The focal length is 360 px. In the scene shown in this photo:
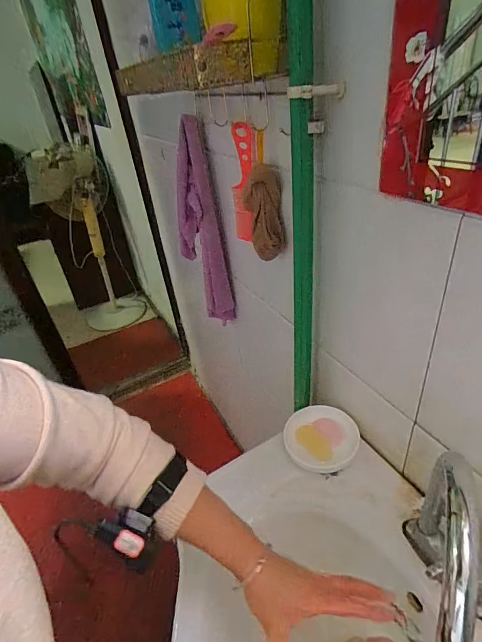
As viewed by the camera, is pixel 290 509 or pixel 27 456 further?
pixel 290 509

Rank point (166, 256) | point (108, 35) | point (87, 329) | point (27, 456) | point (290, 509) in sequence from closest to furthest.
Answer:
point (27, 456) → point (290, 509) → point (108, 35) → point (166, 256) → point (87, 329)

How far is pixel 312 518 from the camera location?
56.2 centimetres

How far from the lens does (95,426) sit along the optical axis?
1.182 feet

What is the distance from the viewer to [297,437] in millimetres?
652

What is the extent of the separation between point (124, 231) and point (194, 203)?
1.810 metres

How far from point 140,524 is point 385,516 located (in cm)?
36.0

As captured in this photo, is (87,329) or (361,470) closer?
(361,470)

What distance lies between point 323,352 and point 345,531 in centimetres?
28.5

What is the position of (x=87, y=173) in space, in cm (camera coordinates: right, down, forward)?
(-101.3, -98.0, 241.6)

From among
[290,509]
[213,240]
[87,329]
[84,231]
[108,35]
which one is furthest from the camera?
[87,329]

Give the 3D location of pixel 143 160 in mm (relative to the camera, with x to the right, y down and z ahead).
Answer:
(-390, -644, 1463)

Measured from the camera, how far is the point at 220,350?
194.0 cm

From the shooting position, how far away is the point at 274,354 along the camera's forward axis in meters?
1.905

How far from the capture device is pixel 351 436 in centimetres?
63.4

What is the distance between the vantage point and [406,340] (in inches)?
20.44

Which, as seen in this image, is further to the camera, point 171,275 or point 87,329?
point 87,329

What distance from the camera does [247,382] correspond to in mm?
1931

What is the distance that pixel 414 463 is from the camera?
0.566 metres

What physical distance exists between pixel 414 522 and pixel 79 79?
2812 mm

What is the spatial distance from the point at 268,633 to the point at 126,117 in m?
1.543

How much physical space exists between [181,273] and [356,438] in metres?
1.378

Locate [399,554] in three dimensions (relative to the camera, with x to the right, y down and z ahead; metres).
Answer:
(0.217, 0.320, 0.501)
